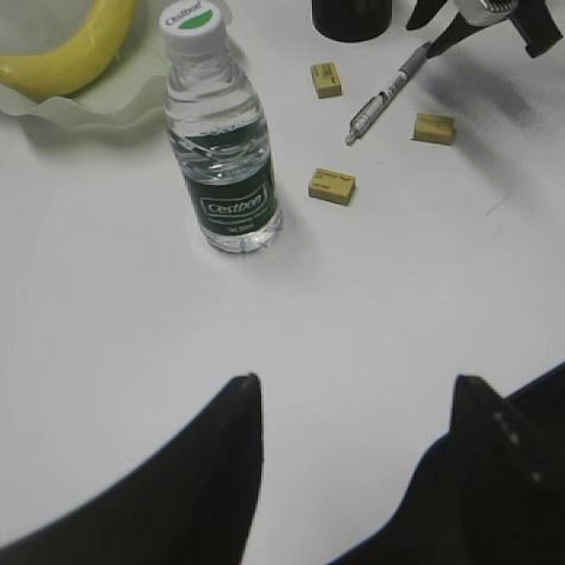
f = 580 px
**right of the claw: the yellow eraser near <330, 185>? Return a boolean.**
false

**Estimate the distance from the camera to the yellow eraser near <330, 185>.**
17.2 inches

